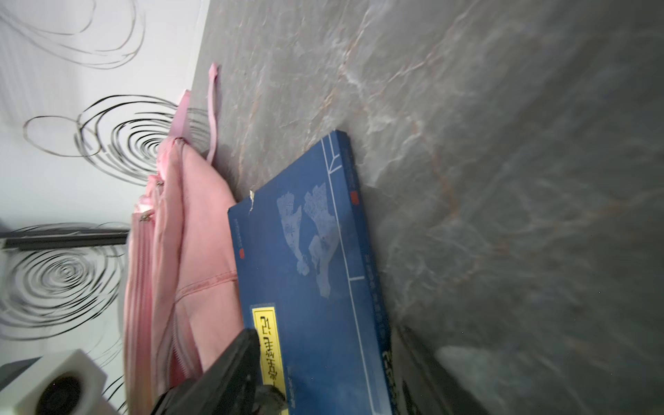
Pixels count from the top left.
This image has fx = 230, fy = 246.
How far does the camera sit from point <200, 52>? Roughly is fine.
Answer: 16 in
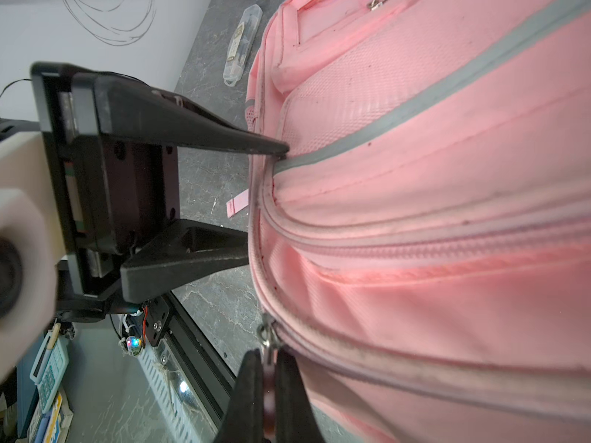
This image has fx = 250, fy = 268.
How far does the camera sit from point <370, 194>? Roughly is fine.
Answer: 3 in
